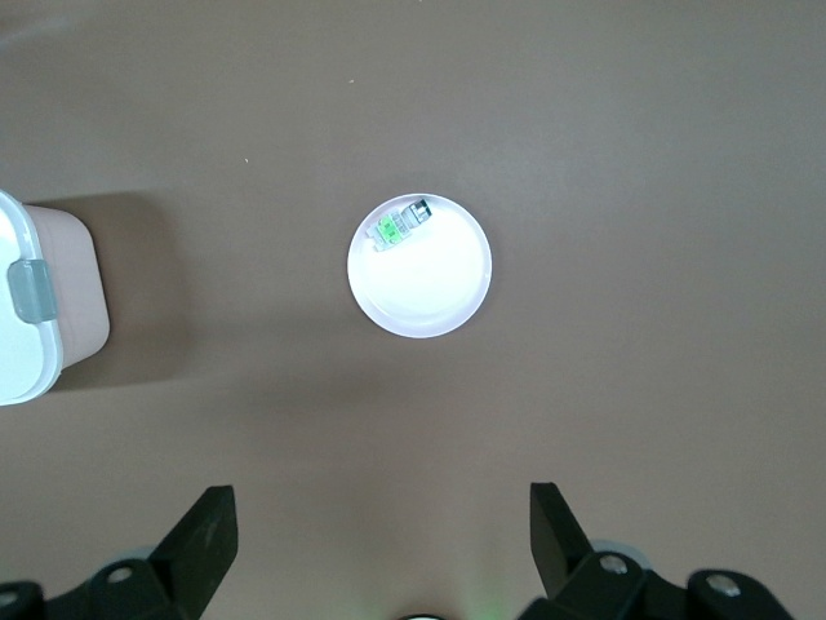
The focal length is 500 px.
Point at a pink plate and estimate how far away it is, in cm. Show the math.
Location: (439, 291)
Opposite edges: (347, 266), (491, 266)
Size in the image = 491 - 347 = 144 px
True size ~ 18.5 cm
Distance from the camera = focal length * true size / size in the image = 500 * 18.5 / 144 = 64.2 cm
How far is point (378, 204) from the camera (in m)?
0.649
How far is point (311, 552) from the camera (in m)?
0.728
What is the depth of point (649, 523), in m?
0.707
